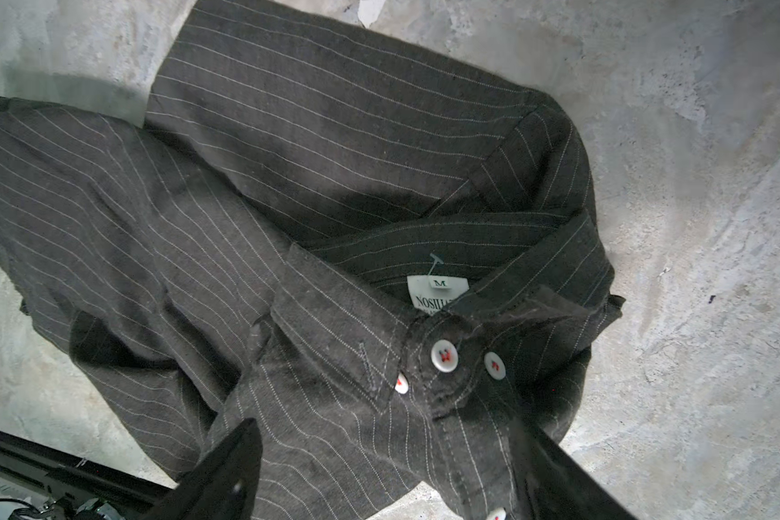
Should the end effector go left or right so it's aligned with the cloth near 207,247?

Left

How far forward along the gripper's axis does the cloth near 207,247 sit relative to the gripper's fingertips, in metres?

0.128 m

